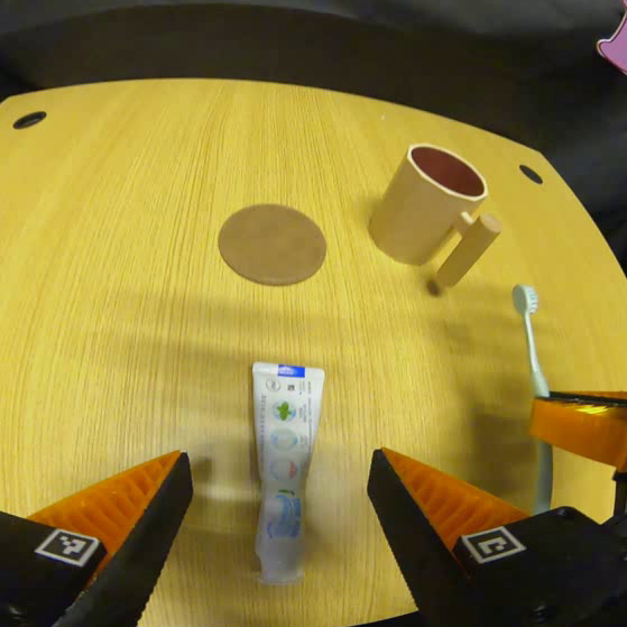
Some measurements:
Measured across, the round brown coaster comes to 9.2 centimetres.
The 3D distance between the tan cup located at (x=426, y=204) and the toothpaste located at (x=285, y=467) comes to 23.4 centimetres.
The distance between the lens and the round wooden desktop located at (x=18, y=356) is 21.2 centimetres.
